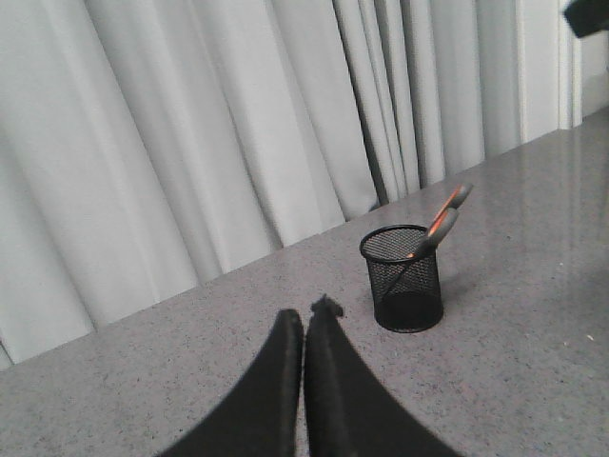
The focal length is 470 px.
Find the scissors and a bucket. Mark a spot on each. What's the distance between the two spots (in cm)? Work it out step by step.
Scissors: at (444, 220), depth ≈ 48.5 cm
Bucket: at (403, 279), depth ≈ 51.2 cm
Gap across the image ≈ 7.5 cm
Depth gap = 51.2 - 48.5 = 2.7 cm
Total distance = √(gap across the image² + depth gap²) = √(7.5² + 2.7²) = 8.0 cm
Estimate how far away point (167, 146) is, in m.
0.670
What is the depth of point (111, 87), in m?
0.587
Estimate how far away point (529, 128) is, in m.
1.067
